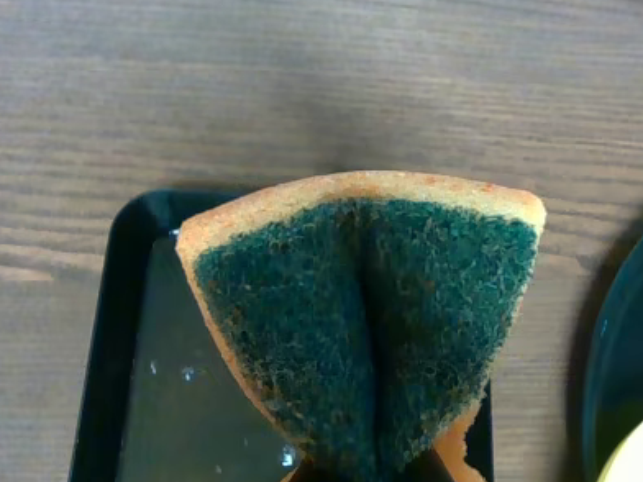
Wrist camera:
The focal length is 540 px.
Could you tell me whether the sponge at (360, 269) would fit into a gap 4 inches wide? True or false?
Answer: True
Do you think the sponge at (360, 269) or the small rectangular black tray at (181, 458) is closer to the camera?
Answer: Going with the sponge.
